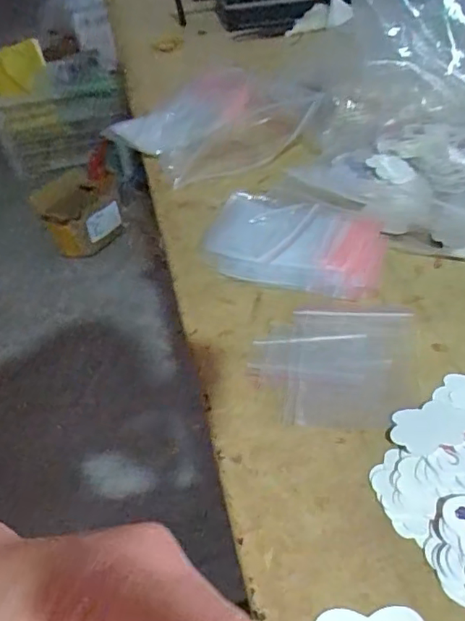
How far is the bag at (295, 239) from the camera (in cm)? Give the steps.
Opposite edges: (207, 230), (382, 260)
Actual size ≈ 13.7 cm
Size in pixels = sqrt((382 - 207)^2 + (260 - 230)^2) = 178 px
Focal length ≈ 550 px
Depth = focal length * actual size / size in pixels = 550 * 13.7 / 178 = 42.3 cm
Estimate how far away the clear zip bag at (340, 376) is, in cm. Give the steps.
Opposite edges: (249, 366), (410, 366)
Actual size ≈ 9.7 cm
Size in pixels = 410 - 249 = 161 px
Depth = focal length * actual size / size in pixels = 550 * 9.7 / 161 = 33.1 cm
